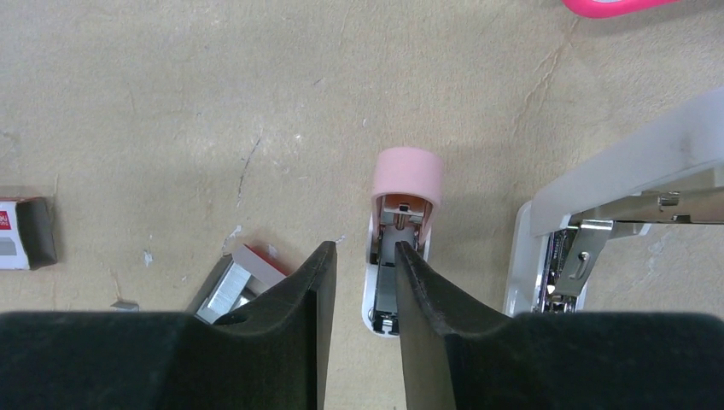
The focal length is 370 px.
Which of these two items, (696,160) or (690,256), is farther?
(690,256)

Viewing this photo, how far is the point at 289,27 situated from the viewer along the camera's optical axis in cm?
17.2

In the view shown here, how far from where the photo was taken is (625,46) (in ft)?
0.524

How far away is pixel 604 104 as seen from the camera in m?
0.165

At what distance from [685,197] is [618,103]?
4.05 inches

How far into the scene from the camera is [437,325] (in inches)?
2.65

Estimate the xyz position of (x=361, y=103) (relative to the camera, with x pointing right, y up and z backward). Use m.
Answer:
(-0.004, 0.051, -0.175)

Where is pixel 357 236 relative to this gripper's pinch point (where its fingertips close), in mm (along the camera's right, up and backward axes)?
(-4, 3, -38)

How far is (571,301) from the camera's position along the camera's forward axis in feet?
0.503

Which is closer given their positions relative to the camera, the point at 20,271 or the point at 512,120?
the point at 512,120

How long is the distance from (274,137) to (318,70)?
1.52 inches

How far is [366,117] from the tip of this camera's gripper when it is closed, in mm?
65

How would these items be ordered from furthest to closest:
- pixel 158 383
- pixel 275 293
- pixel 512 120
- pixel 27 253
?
pixel 27 253
pixel 512 120
pixel 275 293
pixel 158 383

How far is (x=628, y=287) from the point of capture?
17.9 cm

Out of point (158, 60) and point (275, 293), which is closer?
point (275, 293)

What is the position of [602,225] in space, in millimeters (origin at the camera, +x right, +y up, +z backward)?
(82, -5, -129)

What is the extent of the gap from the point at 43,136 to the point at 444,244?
21.7cm

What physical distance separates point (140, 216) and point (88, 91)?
6.8cm

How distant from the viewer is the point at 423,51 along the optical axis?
16.8 cm

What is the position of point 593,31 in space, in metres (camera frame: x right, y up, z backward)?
(0.098, 0.078, -0.160)

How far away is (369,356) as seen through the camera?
19.9 cm

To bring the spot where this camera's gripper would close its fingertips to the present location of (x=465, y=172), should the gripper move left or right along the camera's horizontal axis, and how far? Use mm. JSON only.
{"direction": "right", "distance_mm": 48}

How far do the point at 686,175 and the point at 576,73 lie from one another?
10.9 cm

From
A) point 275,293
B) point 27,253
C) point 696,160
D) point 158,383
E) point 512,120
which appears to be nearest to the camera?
point 158,383

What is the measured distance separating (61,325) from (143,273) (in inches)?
7.74

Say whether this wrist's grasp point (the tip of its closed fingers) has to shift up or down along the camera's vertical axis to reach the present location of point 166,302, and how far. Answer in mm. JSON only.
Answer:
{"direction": "down", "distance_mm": 36}

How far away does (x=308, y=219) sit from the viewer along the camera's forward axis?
0.617 ft
